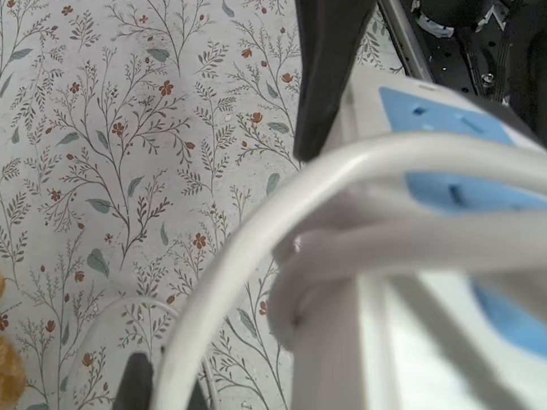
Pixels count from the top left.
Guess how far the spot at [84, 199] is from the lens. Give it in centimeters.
About 40.6 centimeters
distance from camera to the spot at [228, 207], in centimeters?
About 40.7 centimeters
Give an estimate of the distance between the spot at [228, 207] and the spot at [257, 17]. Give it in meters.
About 0.228 meters
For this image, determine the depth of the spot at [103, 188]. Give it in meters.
About 0.410 meters
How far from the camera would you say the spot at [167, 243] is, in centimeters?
About 39.8 centimeters
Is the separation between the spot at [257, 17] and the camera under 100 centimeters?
Yes
